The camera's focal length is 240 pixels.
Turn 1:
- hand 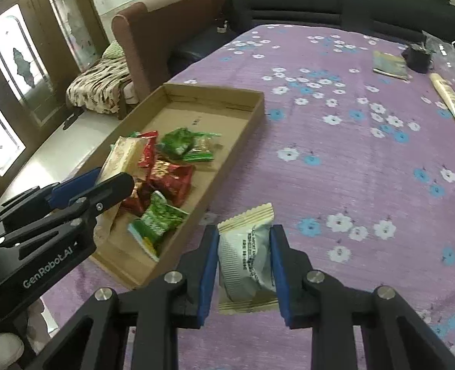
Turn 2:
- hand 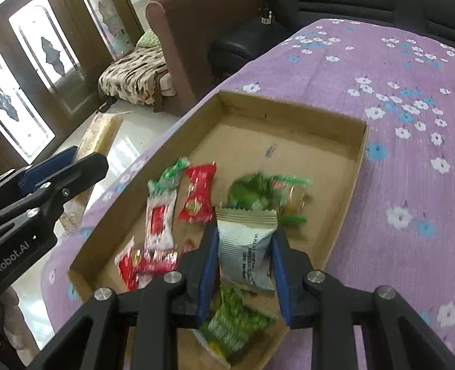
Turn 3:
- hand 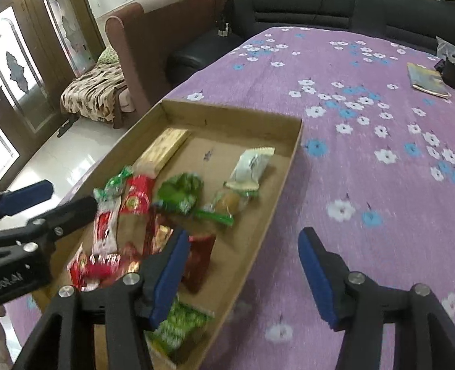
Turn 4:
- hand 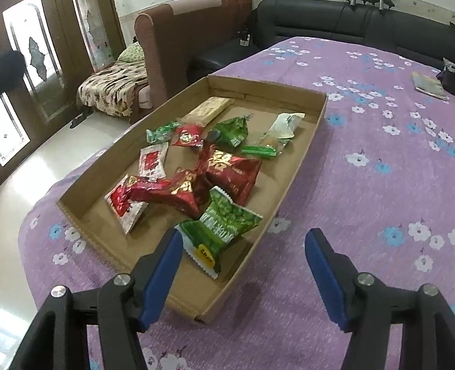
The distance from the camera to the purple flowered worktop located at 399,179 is 0.207 m.
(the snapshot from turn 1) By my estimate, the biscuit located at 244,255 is 0.107 m from the camera.
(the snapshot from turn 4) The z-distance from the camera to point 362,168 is 0.229 m.
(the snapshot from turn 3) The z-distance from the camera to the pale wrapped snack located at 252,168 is 0.224 m.
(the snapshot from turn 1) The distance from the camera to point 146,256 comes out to 0.237 m.
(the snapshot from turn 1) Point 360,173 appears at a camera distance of 0.243 m.
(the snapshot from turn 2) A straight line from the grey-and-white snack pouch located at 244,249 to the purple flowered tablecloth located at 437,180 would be 0.227 m long.
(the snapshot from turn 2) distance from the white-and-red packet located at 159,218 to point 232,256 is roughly 0.144 m
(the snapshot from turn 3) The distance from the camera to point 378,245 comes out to 0.168 m.
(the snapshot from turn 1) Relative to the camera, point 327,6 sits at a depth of 0.997 m.
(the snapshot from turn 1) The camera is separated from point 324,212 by 0.228 m.
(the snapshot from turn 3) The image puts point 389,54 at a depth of 0.368 m.
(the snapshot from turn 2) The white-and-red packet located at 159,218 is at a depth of 0.236 m.
